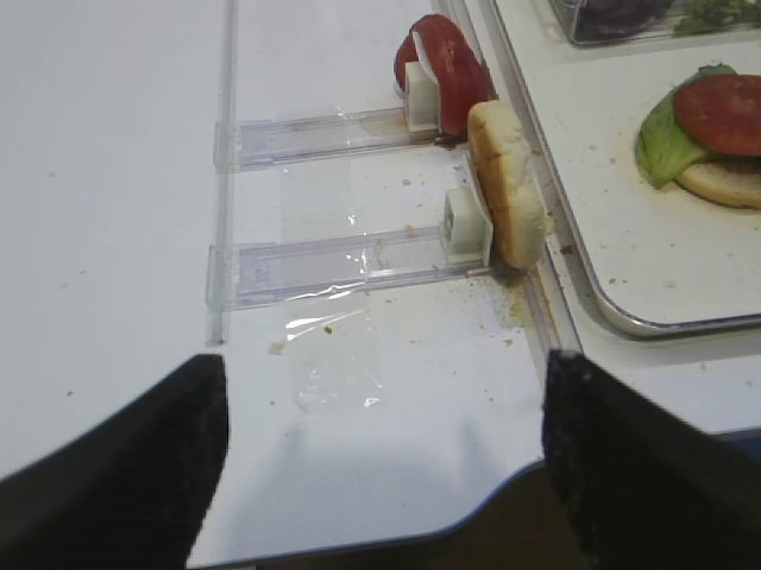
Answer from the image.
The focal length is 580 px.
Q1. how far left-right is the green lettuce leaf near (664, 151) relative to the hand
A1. Right: 16.6cm

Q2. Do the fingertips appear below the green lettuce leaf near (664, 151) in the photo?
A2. Yes

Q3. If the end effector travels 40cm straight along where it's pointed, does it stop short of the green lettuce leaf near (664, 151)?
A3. No

